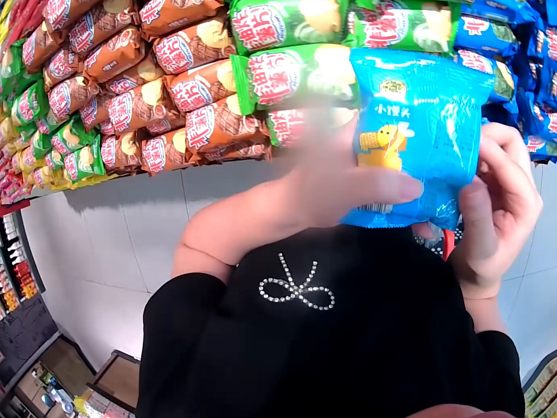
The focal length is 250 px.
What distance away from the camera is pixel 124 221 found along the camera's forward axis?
1668 millimetres

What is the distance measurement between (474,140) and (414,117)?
0.037 meters

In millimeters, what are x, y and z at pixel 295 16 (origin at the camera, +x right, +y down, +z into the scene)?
(7, -144, 146)

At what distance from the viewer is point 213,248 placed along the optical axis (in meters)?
0.253

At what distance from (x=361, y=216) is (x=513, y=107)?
10.42 inches

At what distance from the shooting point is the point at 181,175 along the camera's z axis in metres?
1.437

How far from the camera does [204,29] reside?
17.9 centimetres

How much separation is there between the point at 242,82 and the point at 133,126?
0.522 ft

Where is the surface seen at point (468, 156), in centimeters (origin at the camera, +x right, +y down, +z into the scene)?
(9.5, -2.8, 9.8)

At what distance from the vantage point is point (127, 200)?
1.580 metres

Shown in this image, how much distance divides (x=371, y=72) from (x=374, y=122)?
0.086 ft

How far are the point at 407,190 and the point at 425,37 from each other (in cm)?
14.3

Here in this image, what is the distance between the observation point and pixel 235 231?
216 mm

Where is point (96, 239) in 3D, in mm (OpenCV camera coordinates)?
(-1818, 285, 1970)

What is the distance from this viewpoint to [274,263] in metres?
0.213

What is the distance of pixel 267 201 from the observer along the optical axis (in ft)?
0.593

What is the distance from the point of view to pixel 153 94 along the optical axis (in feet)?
0.776
